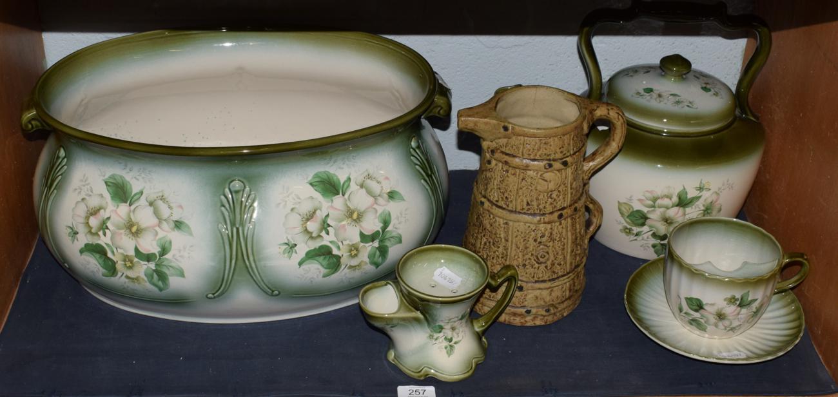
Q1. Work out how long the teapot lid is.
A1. 0.14 meters.

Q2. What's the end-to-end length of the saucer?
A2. 0.18 meters.

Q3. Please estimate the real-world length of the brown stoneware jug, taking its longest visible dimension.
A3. 0.23 meters.

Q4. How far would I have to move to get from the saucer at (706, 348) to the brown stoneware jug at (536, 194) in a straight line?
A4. 0.23 meters.

